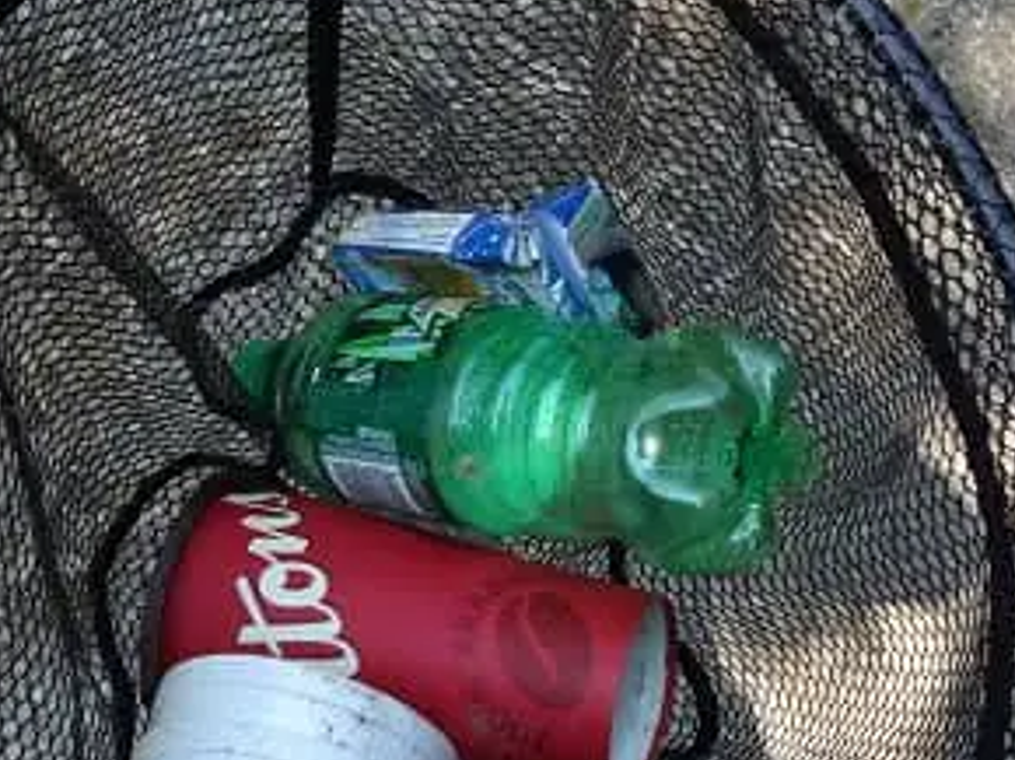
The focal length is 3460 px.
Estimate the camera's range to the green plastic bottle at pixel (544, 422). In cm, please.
Roughly 108.8 cm.

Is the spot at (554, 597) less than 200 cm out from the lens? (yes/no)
yes

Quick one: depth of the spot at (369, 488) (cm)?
It's about 112.0 cm away.

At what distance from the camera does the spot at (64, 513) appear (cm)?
About 122.1 cm.

